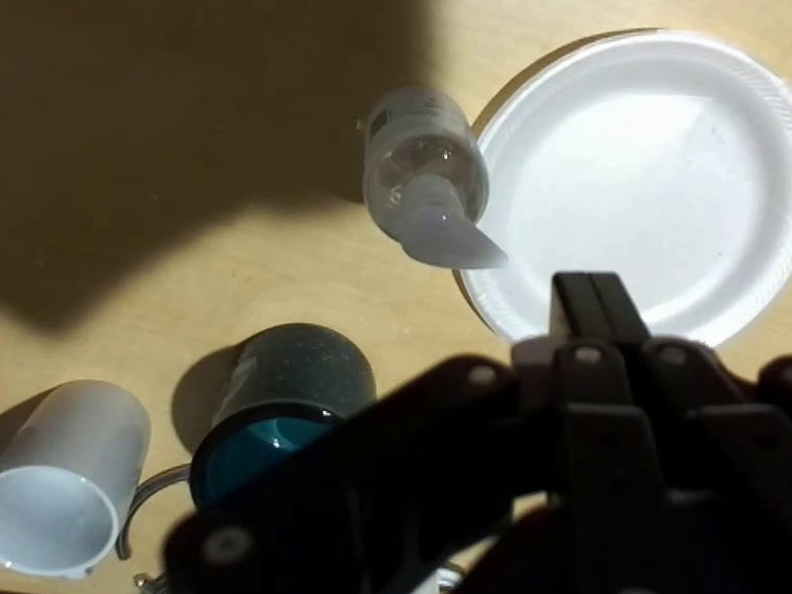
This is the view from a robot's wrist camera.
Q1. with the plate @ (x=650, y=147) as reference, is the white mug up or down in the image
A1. down

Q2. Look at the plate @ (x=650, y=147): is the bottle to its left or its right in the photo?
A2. left

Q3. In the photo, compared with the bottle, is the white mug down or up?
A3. down

